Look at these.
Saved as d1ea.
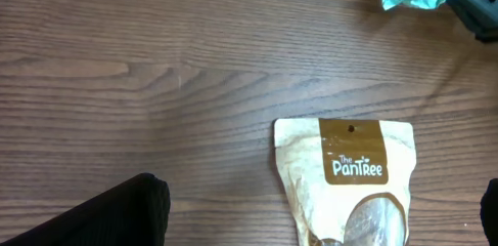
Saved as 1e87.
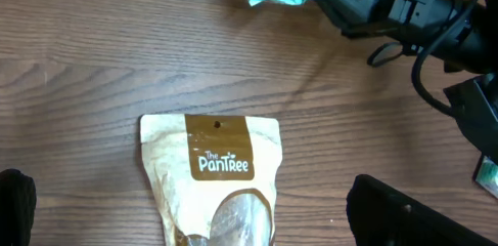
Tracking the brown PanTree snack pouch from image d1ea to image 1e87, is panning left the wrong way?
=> No.
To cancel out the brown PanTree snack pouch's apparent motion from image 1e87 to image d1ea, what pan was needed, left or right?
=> Right.
